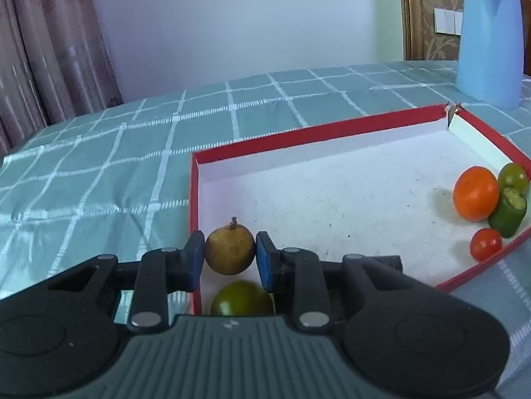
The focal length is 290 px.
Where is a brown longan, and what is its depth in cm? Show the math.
Location: (229, 251)
Endpoints: (215, 229), (244, 270)
Span in the image = sqrt((244 - 215)**2 + (270 - 229)**2) = 50 px
True span ~ 2.4 cm
Distance = focal length * true span / span in the image = 290 * 2.4 / 50 = 13.9 cm
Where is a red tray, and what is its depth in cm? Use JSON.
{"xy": [316, 137], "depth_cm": 27.0}
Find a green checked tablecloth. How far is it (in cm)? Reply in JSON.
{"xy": [104, 174], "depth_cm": 32.6}
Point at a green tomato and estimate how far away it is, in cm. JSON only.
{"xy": [242, 298], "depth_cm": 12.9}
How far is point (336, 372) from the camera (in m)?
0.042
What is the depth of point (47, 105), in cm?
82.3
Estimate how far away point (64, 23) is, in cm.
88.3
